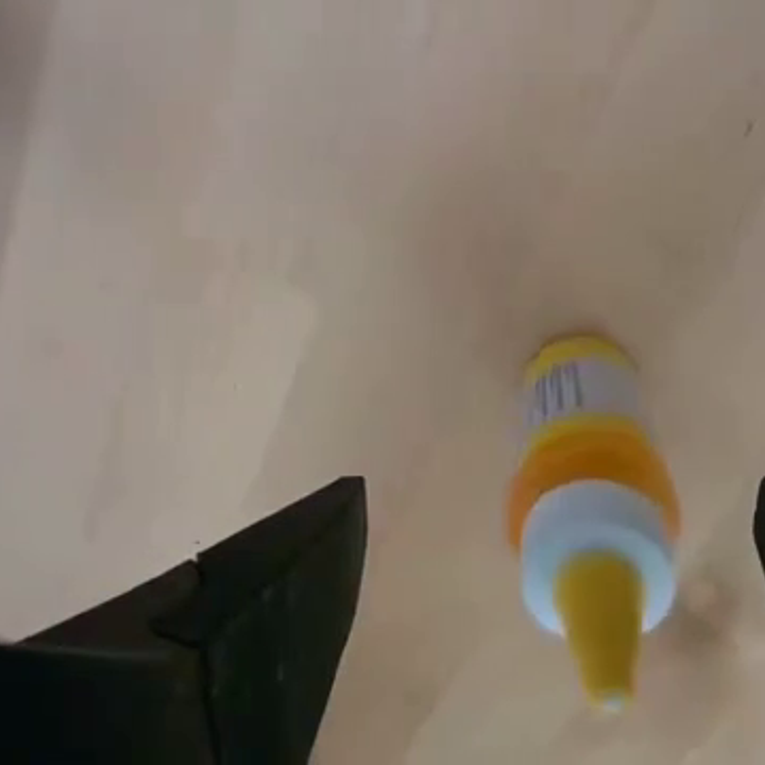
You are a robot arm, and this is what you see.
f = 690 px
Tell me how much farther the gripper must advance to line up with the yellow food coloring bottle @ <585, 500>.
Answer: 12 millimetres
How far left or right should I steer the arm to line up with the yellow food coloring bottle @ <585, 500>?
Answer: 9 millimetres to the right
